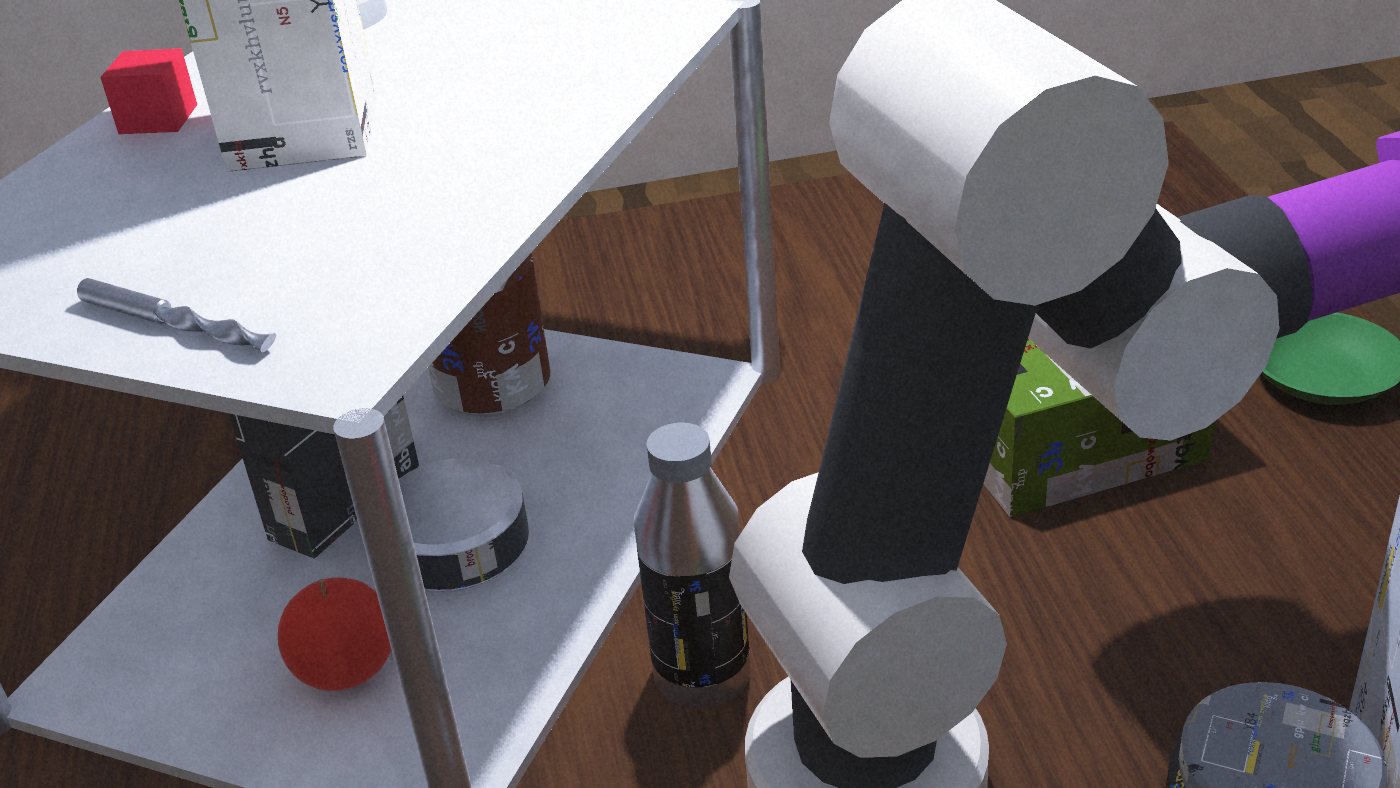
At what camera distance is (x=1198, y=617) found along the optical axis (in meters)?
0.844

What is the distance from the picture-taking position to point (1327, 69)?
318.7 centimetres

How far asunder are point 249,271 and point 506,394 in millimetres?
333

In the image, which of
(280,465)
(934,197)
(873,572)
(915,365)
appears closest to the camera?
(934,197)

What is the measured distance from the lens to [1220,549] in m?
0.886

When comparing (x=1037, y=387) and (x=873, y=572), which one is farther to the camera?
(x=1037, y=387)

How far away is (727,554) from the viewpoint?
0.769 meters

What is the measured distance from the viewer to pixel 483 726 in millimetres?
808

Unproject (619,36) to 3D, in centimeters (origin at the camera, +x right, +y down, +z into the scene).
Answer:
(-4.5, -19.8, 87.6)

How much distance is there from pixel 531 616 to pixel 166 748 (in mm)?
199

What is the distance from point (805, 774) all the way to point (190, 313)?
1.123ft

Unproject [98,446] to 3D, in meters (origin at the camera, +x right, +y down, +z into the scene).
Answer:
(-0.398, 0.035, 1.047)

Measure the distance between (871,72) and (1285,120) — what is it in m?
2.682

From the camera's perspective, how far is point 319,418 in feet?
1.981

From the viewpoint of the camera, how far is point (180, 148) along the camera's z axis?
0.802 meters

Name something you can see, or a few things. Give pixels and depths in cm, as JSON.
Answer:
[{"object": "can", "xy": [464, 521], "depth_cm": 88.8}, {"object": "cube", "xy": [149, 91], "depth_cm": 80.6}]

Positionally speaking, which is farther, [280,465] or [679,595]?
[280,465]

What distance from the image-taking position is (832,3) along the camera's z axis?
113.70 inches
